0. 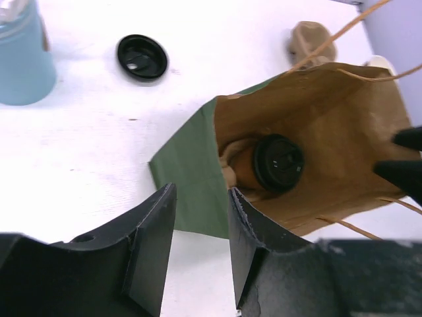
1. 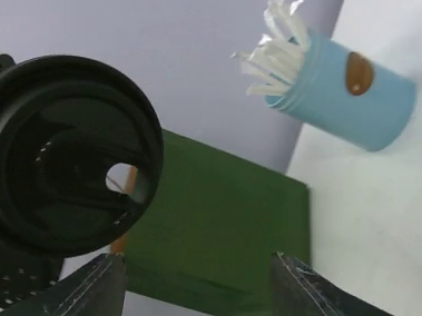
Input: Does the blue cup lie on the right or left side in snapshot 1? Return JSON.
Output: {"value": "right"}
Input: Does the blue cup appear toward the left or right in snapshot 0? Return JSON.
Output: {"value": "left"}
